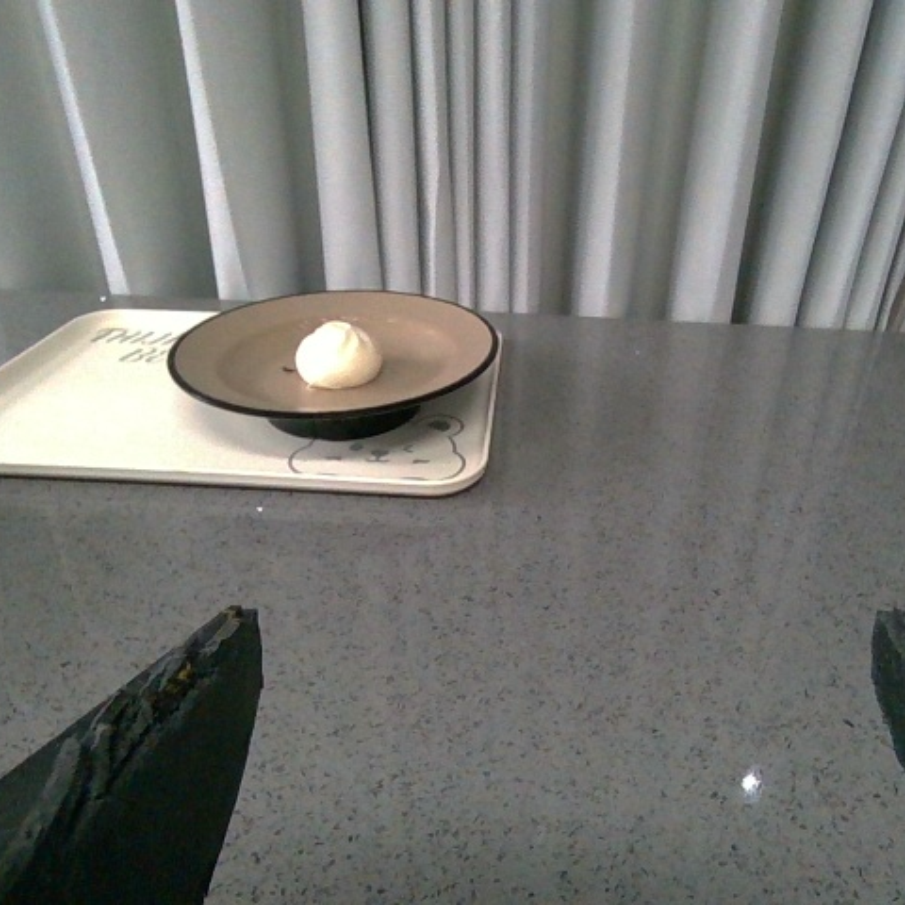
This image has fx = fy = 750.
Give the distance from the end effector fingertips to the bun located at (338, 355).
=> about 42.5 cm
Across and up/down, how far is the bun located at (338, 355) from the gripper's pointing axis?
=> 11.0 cm left and 12.0 cm down
